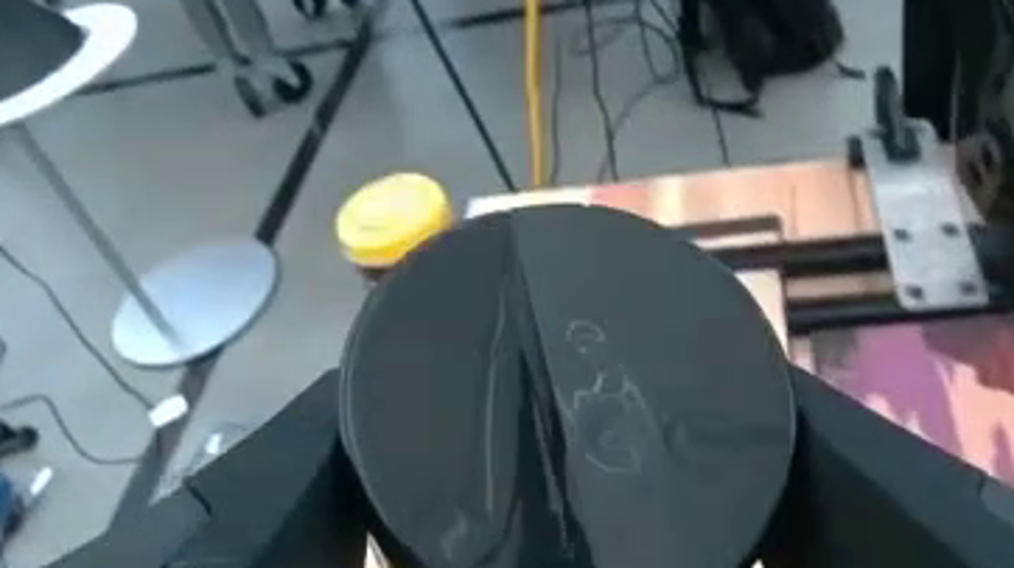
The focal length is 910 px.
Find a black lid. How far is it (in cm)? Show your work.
Position in the image: (570, 418)
Opposite edges: (343, 425), (794, 425)
Size in pixels = 794 − 343 = 451 px
True size ≈ 4.3 cm
Distance = focal length × true size ÷ size in pixels = 910 × 4.3 ÷ 451 = 8.7 cm
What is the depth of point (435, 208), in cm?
38.8
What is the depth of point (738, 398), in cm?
8.7
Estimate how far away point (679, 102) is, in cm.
214.7
